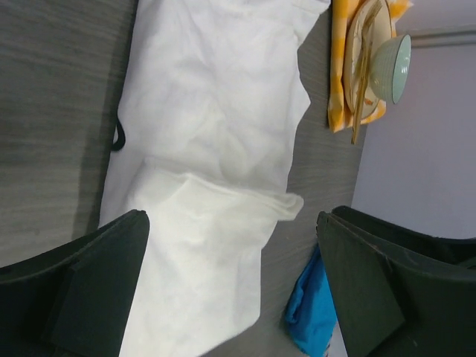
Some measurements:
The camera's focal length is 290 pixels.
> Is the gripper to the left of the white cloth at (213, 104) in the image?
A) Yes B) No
B
